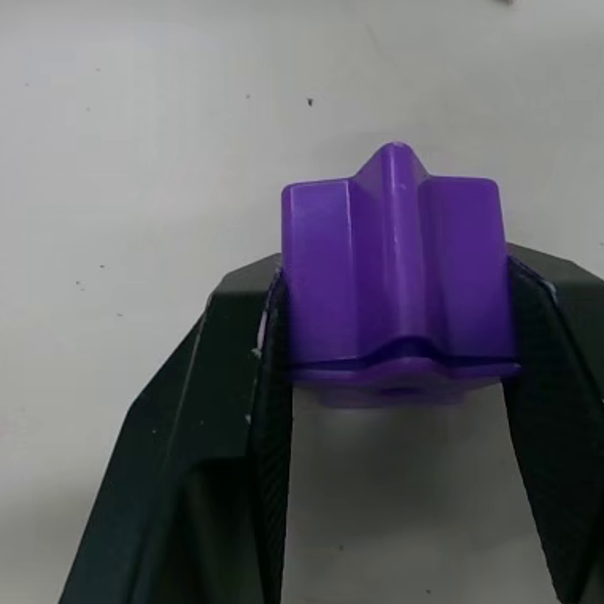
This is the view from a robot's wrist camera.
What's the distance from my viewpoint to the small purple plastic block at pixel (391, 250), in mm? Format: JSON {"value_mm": 79}
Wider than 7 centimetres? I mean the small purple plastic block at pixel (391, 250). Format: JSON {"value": false}
